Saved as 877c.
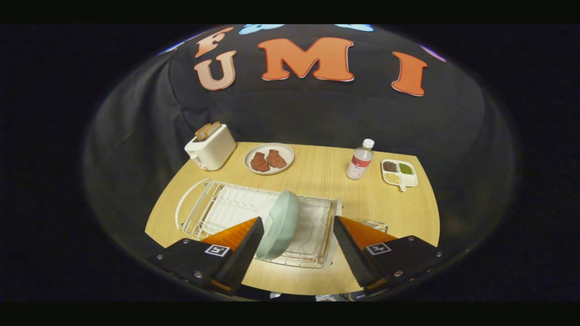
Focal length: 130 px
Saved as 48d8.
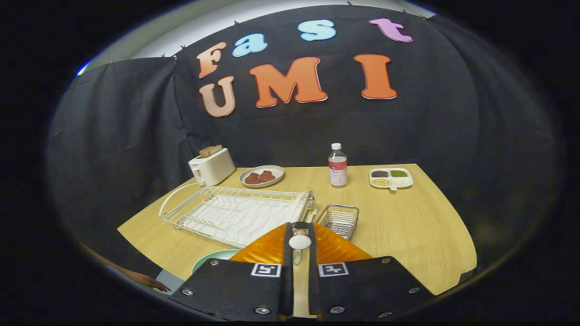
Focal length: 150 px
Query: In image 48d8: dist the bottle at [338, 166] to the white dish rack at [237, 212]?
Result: 392 millimetres
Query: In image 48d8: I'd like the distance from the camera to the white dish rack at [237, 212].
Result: 481 millimetres
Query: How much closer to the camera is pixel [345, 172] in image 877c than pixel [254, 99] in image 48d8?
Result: 298 millimetres
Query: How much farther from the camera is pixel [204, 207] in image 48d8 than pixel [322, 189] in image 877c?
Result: 100 millimetres
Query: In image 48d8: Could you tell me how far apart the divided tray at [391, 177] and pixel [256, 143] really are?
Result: 707 millimetres
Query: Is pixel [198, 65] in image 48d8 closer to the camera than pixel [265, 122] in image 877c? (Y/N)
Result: N
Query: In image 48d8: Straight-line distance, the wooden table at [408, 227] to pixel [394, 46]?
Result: 787 millimetres
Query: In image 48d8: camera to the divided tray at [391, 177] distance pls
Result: 489 millimetres
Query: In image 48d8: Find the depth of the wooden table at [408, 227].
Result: 292 millimetres
